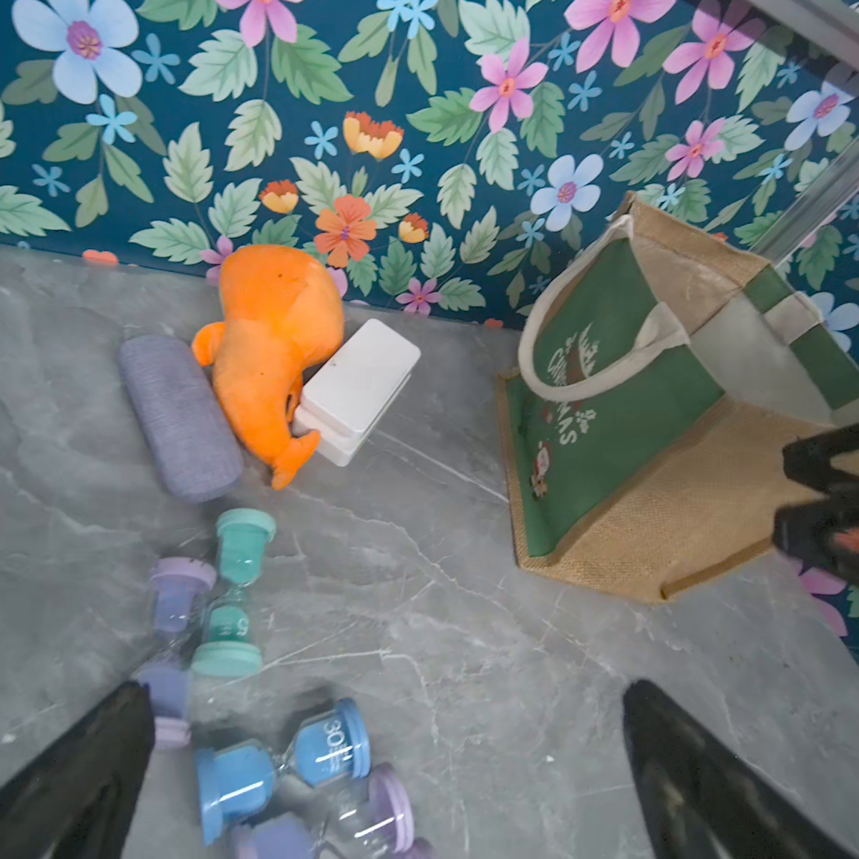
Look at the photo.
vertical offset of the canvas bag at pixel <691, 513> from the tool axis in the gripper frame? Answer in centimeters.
The gripper should go 13.3cm down.

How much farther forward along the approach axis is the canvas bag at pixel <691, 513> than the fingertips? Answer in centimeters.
24.2cm ahead.

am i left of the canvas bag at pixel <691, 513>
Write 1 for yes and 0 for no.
1

